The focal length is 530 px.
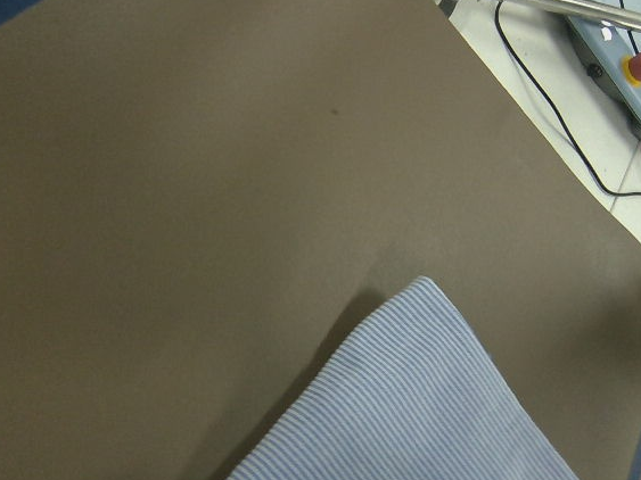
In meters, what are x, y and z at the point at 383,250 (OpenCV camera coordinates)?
(0.031, 0.005, 0.264)

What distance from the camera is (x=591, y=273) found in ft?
1.12

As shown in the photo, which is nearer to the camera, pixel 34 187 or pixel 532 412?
pixel 34 187

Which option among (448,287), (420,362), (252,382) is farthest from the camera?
(448,287)

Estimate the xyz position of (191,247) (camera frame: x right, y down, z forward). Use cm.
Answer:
(-5.3, 0.3, 21.6)

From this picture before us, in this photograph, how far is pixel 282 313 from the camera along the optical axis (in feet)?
0.75

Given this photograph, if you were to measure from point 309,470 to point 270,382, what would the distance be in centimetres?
3.7

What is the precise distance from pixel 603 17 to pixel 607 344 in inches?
14.87

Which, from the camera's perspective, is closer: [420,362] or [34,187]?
[34,187]

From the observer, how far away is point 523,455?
0.27 m

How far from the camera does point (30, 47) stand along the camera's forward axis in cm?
20.3

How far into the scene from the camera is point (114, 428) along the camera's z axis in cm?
18.7

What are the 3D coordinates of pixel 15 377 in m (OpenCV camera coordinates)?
(-0.102, 0.046, 0.176)

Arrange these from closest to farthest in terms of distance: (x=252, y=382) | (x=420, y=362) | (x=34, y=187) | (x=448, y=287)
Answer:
(x=34, y=187) → (x=252, y=382) → (x=420, y=362) → (x=448, y=287)

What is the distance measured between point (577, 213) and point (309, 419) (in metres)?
0.24

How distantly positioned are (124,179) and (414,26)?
0.641ft

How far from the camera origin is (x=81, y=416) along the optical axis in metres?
0.18

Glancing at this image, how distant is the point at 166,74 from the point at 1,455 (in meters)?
0.16

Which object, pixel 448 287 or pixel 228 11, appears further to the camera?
pixel 448 287

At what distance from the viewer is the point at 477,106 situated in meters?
0.32

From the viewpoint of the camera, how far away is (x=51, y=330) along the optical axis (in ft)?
0.61

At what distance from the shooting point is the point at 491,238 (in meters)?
0.30

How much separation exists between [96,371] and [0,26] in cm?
13.5
